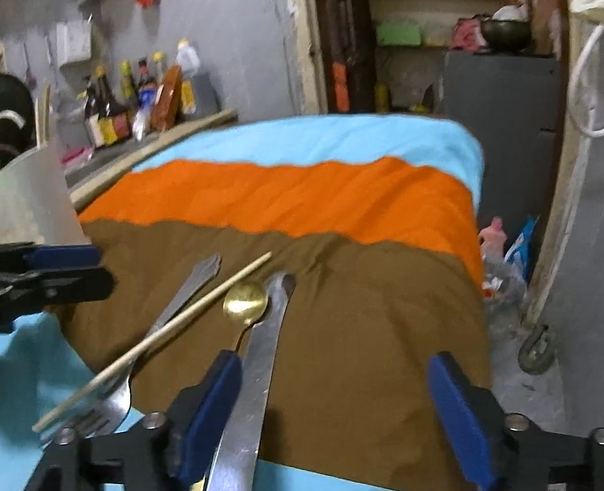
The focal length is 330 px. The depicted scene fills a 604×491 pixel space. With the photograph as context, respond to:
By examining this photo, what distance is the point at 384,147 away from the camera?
0.381 meters

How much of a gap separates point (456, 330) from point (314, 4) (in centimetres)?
89.1

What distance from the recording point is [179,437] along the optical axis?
0.068 metres

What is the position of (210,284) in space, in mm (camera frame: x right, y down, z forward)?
(-62, 26, 217)

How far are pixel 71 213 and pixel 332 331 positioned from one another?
27.6 cm

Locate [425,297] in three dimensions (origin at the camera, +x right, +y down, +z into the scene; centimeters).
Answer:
(7.2, 3.0, 18.2)

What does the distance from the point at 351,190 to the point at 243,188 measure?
122mm

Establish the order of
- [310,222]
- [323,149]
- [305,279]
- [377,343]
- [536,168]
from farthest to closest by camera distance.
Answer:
[536,168], [323,149], [310,222], [305,279], [377,343]

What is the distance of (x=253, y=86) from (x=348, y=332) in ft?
2.862

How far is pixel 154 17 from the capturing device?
80.9 centimetres

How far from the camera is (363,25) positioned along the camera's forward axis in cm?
136.8

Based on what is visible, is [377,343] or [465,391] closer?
[465,391]

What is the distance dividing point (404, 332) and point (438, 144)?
290 millimetres

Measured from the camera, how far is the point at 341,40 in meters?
1.370

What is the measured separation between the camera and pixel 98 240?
0.324 metres

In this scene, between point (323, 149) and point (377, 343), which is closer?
point (377, 343)

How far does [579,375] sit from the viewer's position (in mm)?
624

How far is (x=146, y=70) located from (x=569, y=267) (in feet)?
4.826

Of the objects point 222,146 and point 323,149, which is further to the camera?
point 222,146

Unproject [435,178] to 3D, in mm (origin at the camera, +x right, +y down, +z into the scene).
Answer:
(137, -71, 317)

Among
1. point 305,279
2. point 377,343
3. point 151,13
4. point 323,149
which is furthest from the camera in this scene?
point 151,13

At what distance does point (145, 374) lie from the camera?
0.159m

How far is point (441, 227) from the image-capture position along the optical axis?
9.56 inches
